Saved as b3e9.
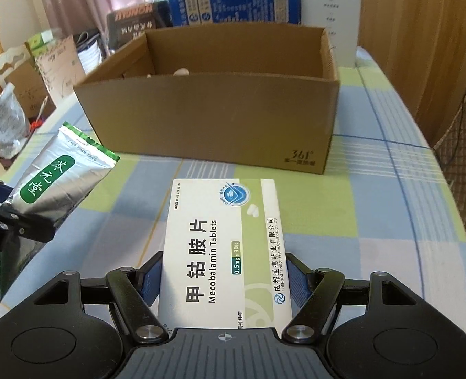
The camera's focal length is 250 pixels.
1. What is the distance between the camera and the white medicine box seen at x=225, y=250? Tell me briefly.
It's roughly 132 mm from the lens.
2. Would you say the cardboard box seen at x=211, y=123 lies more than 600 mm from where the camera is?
No
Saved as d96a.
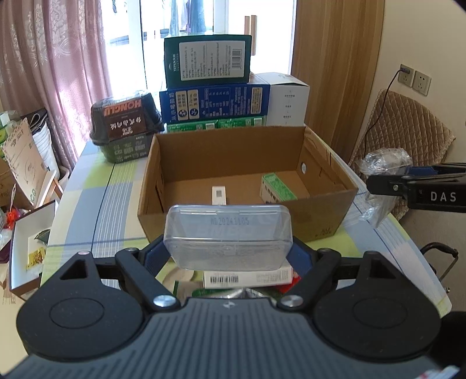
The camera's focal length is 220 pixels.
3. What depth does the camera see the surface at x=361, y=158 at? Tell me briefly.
About 917 mm from the camera.
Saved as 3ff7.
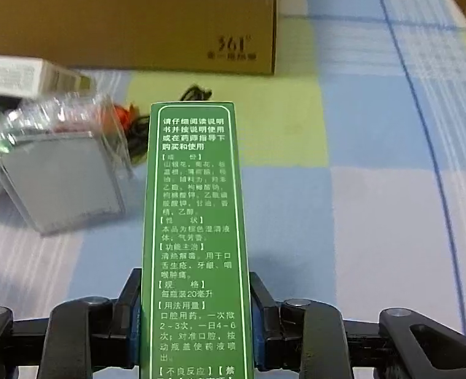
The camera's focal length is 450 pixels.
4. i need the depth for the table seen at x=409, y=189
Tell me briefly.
The table seen at x=409, y=189 sits about 278 mm away.
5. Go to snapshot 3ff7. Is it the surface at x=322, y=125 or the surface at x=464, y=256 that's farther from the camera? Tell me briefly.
Looks like the surface at x=322, y=125.
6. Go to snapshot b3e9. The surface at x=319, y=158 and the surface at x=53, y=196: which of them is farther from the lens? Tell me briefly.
The surface at x=319, y=158 is deeper.
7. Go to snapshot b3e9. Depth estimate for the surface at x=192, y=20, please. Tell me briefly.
It's about 478 mm away.
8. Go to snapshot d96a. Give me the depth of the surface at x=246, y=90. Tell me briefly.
About 507 mm from the camera.
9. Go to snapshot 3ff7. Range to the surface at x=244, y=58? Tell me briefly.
The depth is 332 mm.
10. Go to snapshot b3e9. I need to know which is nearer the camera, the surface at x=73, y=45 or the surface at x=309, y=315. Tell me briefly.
The surface at x=309, y=315 sits closer.
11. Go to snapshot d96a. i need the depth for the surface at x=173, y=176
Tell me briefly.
That's 486 mm.
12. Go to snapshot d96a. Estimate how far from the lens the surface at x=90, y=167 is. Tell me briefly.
About 540 mm from the camera.
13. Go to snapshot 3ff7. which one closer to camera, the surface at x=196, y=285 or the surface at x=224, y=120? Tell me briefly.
It looks like the surface at x=196, y=285 is nearer.
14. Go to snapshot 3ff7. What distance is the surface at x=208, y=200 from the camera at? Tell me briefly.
Its depth is about 131 mm.
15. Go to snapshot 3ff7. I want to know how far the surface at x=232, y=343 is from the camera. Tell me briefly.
107 mm or so.
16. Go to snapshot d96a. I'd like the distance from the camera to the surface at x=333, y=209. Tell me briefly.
321 mm from the camera.
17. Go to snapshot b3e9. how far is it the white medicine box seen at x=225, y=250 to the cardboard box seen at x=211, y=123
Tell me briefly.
approx 189 mm
